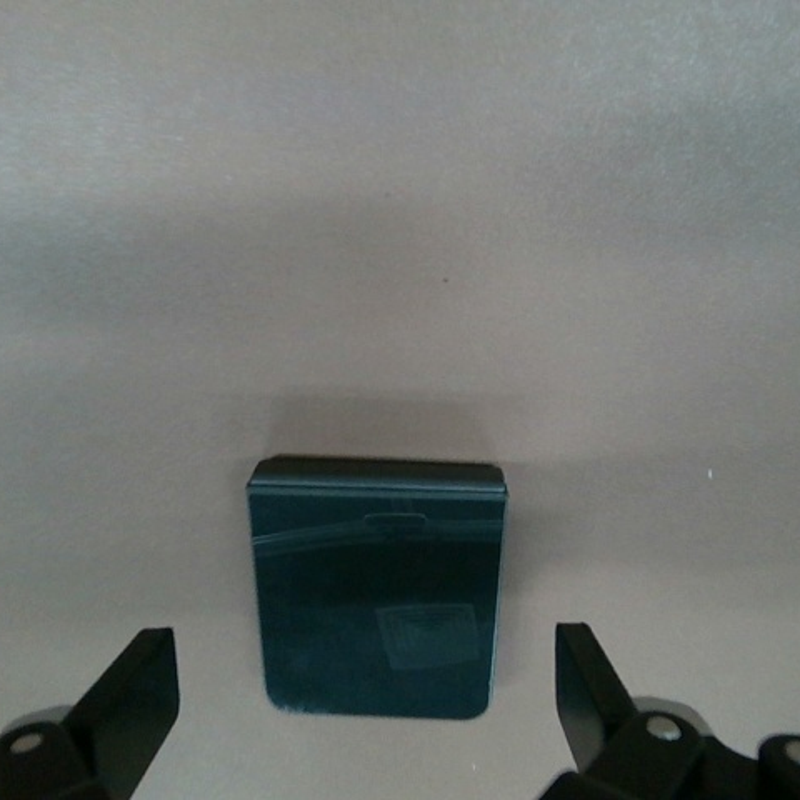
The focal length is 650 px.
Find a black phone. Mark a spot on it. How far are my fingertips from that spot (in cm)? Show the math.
Where the fingertips would meet: at (366, 637), depth ~ 16.4 cm
Black phone: at (377, 589), depth ~ 18.0 cm
Forward = object depth - fingertip depth = 18.0 - 16.4 = 1.6 cm
Right of the fingertips ~ 0.2 cm
Down from the fingertips ~ -0.8 cm
Total distance = sqrt(forward**2 + right**2 + down**2) = sqrt(1.6**2 + 0.2**2 + (-0.8)**2) = 1.8 cm
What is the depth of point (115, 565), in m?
0.203
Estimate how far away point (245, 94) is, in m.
0.154
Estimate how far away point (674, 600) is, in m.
0.199
